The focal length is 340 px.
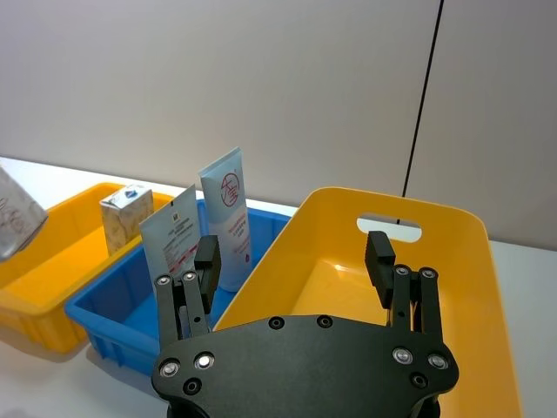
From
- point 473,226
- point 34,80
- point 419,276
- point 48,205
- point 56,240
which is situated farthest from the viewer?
point 34,80

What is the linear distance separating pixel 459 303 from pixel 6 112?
0.970 metres

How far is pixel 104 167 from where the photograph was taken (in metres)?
0.766

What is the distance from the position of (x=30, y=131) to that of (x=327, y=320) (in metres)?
0.912

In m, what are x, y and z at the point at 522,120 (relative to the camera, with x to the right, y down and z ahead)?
(0.343, -0.123, 0.478)

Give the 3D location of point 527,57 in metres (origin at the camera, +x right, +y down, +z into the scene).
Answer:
(0.323, -0.196, 0.441)

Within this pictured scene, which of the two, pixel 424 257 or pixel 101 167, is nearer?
pixel 424 257

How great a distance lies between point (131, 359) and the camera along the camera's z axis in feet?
1.091

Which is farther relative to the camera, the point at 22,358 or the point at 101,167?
the point at 101,167

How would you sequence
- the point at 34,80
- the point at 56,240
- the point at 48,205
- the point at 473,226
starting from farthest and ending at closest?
the point at 34,80 → the point at 48,205 → the point at 56,240 → the point at 473,226

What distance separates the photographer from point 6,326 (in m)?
0.391

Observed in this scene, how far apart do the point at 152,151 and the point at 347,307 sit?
0.506 m

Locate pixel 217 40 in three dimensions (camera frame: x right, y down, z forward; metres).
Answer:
(-0.102, -0.272, 0.551)

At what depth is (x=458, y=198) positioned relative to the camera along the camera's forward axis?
1.841 ft

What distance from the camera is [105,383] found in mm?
338

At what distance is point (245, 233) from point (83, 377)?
226 millimetres

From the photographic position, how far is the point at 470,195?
55.3cm

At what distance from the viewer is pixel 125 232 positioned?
1.470 feet

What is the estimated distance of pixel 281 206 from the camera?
659 mm

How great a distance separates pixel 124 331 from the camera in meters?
0.303

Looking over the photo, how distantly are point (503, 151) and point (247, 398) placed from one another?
0.549 meters

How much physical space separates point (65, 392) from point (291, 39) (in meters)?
0.526

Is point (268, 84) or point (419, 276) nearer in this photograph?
point (419, 276)
